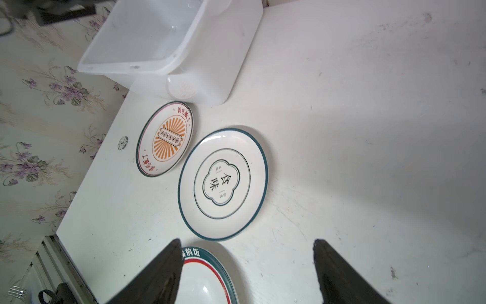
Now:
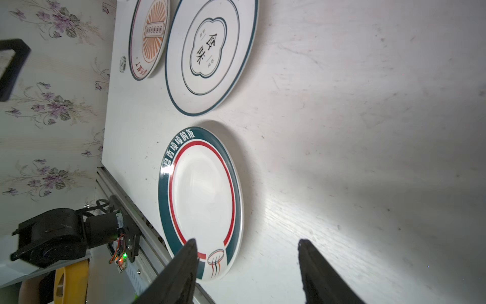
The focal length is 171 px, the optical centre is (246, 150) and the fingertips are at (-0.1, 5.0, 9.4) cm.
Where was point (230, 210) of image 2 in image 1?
out of view
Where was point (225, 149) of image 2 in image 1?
[227, 274]
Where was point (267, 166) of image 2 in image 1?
[264, 302]
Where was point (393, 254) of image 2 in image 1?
out of view
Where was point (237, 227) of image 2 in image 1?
out of view
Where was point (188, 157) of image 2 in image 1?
[187, 270]
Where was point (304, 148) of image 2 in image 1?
[293, 295]
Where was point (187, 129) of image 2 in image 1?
[194, 248]
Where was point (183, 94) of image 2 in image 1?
[192, 209]
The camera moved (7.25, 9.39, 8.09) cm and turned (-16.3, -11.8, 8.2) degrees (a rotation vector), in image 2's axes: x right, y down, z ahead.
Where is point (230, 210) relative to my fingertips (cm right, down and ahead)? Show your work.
In image 1: out of view, so can't triangulate
Estimated depth ≈ 19.9 cm
Right of the camera ≈ -1.9 cm
Down from the camera ≈ 6.5 cm
From the fingertips = (right, down, depth) − fingertips = (-1.9, 6.5, 19.9) − (-0.1, 5.0, 9.4) = (-1.8, 1.5, 10.5) cm
Would the fingertips close on that exact spot? no
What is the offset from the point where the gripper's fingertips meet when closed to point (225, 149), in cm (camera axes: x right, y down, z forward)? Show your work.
In image 1: (227, 274)
Lens distortion: small, but non-square pixels can throw off triangulation
Estimated depth ≈ 18.2 cm
Right of the camera = (x − centre x) × depth / focal length = (225 − 246) × 18.2 / 171 = -2.2 cm
Down from the camera = (y − centre y) × depth / focal length = (149 − 150) × 18.2 / 171 = -0.1 cm
From the fingertips = (right, down, depth) − fingertips = (-2.2, -0.1, 18.2) − (-0.1, 5.0, 9.4) = (-2.1, -5.1, 8.8) cm
Would the fingertips close on that exact spot? no
